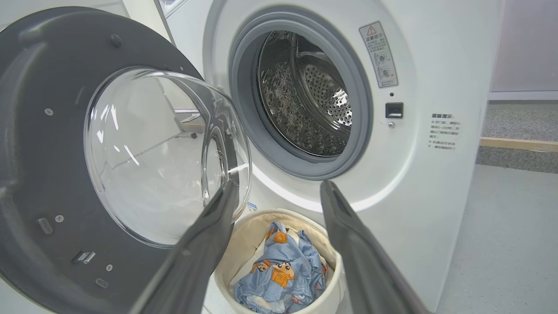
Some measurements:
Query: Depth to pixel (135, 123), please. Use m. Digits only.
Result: 0.286
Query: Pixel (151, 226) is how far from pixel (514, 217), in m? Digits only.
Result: 0.910
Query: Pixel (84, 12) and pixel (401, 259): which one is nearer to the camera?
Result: pixel (84, 12)
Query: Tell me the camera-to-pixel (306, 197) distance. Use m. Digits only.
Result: 0.540
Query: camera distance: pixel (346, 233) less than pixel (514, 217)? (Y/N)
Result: Y
